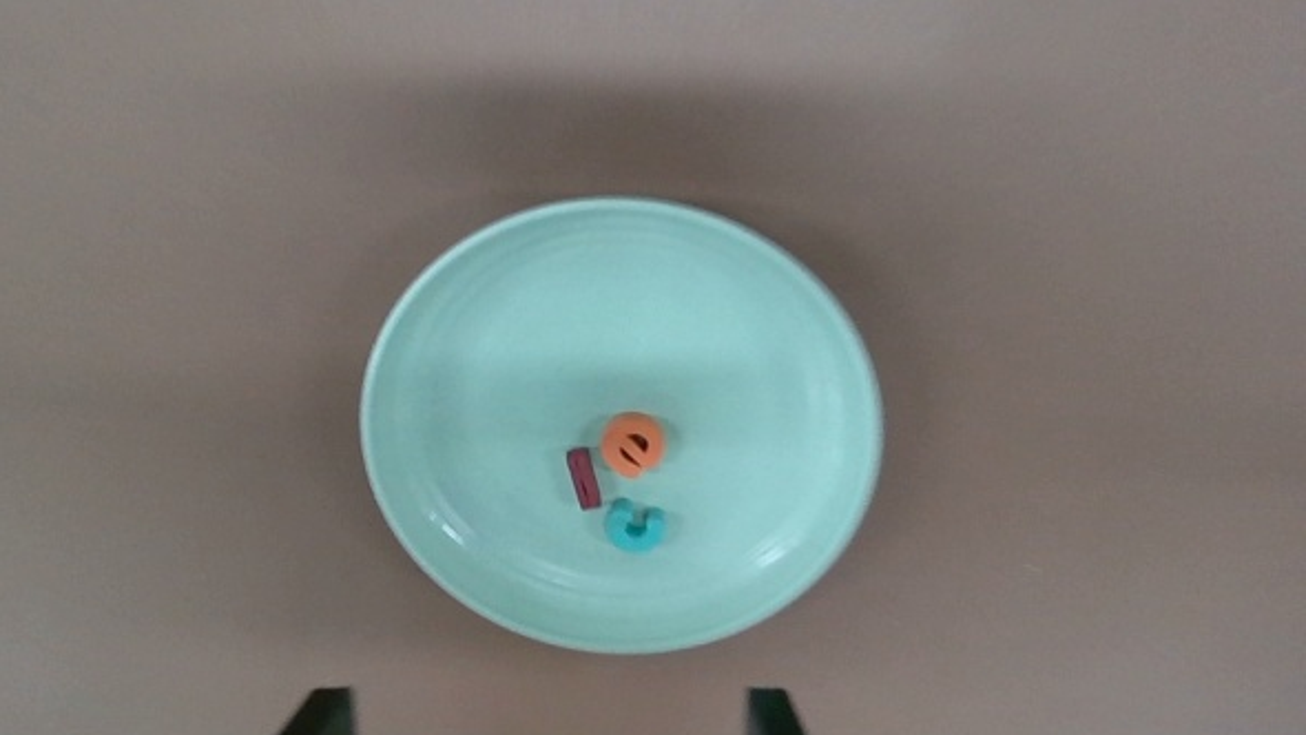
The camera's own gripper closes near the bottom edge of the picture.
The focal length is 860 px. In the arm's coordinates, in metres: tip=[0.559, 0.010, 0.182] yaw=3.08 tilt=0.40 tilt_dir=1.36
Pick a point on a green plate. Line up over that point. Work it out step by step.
Green plate: pixel (581, 311)
Spot straight below the gripper: (605, 331)
Error right in the picture ≈ -0.009 m
Error up in the picture ≈ 0.008 m
Picture right, in the arm's axes = (cos(yaw), sin(yaw)) = (cos(3.08), sin(3.08)) = (-0.998, 0.062)
Picture up, in the arm's axes = (-sin(yaw), cos(yaw)) = (-0.062, -0.998)
Move = error right × picture right + error up × picture up = -0.009 × (-0.998, 0.062) + 0.008 × (-0.062, -0.998) = (0.008, -0.009) m
New position = tip + move = (0.559, 0.010) + (0.008, -0.009) = (0.567, 0.001) m
Distance to move = √(0.008² + (-0.009)²) = 0.012 m
Lined up before moving (within 0.02 m)? 0.012 < 0.02, so yes
